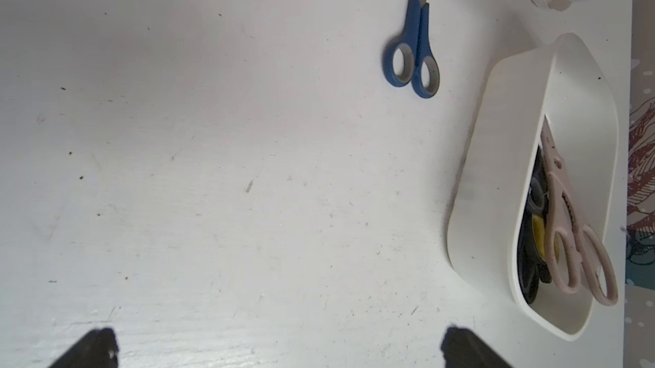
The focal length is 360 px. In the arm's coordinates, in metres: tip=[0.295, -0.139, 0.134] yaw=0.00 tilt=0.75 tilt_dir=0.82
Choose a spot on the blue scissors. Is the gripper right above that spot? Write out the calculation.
Blue scissors: pixel (412, 43)
Where the gripper would land: (161, 248)
Offset right in the picture ~ 0.198 m
Offset up in the picture ~ 0.137 m
Picture right, in the arm's axes = (cos(yaw), sin(yaw)) = (cos(0.00), sin(0.00)) = (1.000, 0.000)
Picture up, in the arm's axes = (-sin(yaw), cos(yaw)) = (0.000, 1.000)
Move = offset right * picture right + offset up * picture up = 0.198 * (1.000, 0.000) + 0.137 * (0.000, 1.000) = (0.198, 0.137) m
Goal = tip + move = (0.295, -0.139) + (0.198, 0.137) = (0.493, -0.002) m
Length of the move = sqrt(0.198**2 + 0.137**2) = 0.241 m
Lined up (within 0.02 m)? 0.241 >= 0.02, so no
